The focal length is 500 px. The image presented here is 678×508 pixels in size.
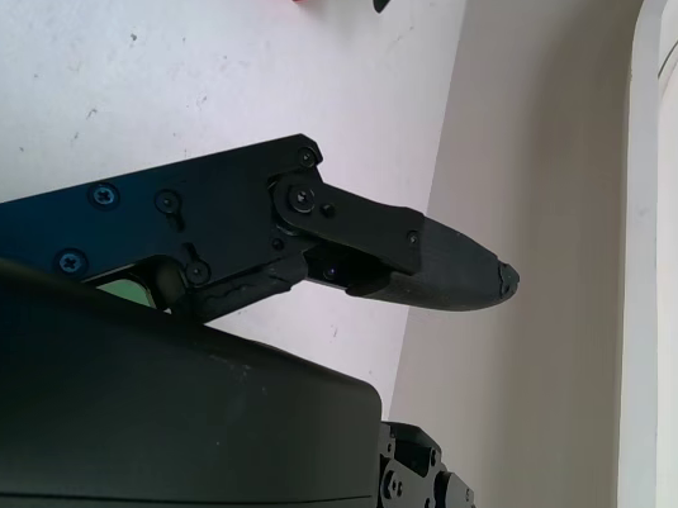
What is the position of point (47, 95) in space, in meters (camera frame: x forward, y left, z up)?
(0.217, 0.127, 0.069)

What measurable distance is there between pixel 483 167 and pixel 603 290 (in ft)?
0.80

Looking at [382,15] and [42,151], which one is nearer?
[42,151]

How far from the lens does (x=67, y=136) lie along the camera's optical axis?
226 millimetres

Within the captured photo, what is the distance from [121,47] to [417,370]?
544mm

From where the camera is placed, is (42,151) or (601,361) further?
(601,361)

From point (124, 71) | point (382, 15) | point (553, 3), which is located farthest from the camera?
point (553, 3)

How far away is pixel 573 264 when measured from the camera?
2.270 ft

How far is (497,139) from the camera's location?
2.529 ft

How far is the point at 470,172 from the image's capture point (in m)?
0.76

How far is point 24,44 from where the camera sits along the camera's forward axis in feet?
0.68

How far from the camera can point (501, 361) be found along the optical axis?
66.6cm

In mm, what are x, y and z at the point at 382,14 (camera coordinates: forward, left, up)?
(545, -47, 260)

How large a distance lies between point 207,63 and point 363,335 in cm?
34.8

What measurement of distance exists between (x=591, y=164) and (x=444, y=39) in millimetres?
290

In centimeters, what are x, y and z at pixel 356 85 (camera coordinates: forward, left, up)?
(49.8, -1.8, 16.7)

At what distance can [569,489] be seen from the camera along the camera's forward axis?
0.60m

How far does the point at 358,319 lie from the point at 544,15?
0.63 m

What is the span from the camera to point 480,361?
67.0cm

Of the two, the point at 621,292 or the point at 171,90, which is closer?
the point at 171,90

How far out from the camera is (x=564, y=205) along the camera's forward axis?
28.40 inches

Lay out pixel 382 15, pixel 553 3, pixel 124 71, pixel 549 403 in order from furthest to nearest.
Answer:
pixel 553 3 → pixel 549 403 → pixel 382 15 → pixel 124 71

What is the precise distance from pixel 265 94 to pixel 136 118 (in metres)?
0.12
